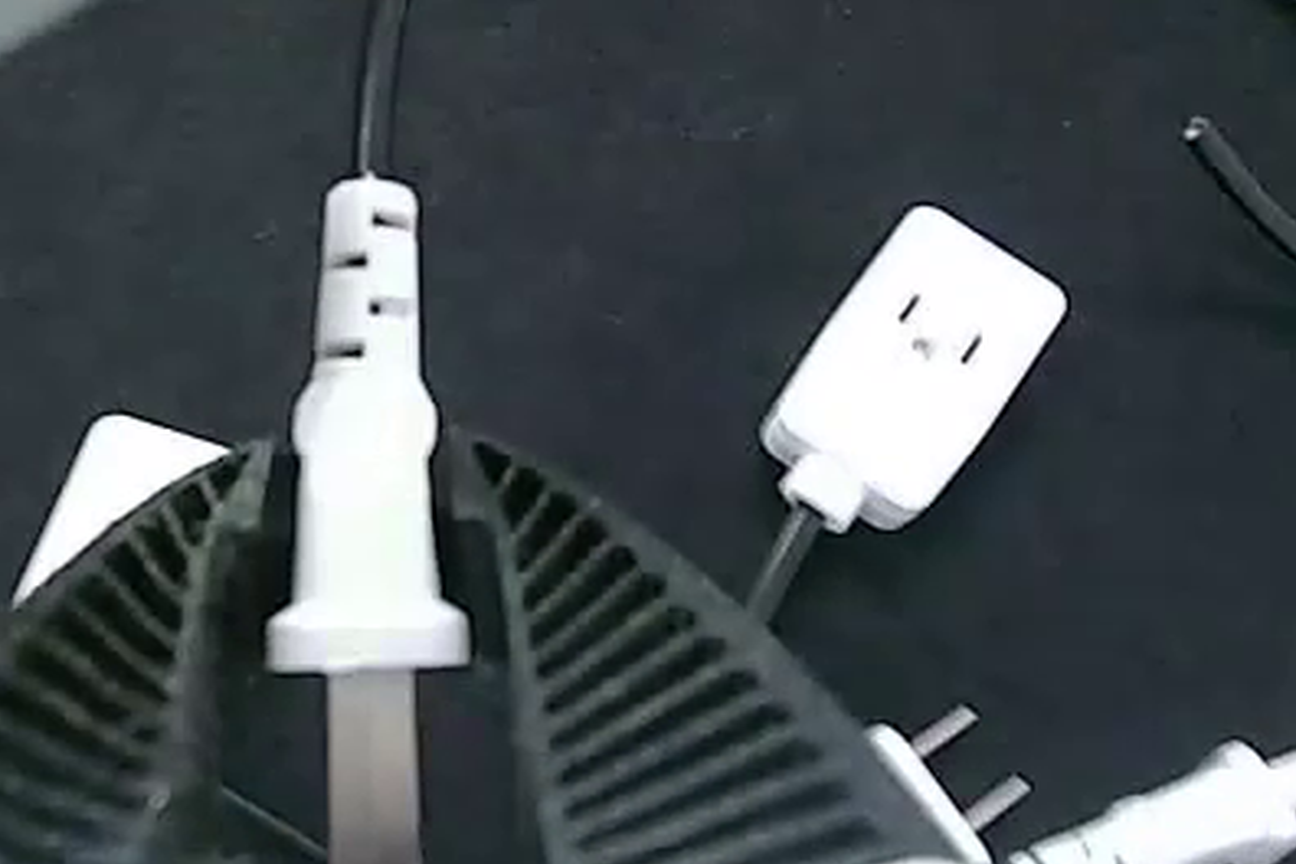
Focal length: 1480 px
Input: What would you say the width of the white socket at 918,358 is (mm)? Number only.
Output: 30
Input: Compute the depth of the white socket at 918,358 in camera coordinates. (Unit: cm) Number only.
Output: 24.3
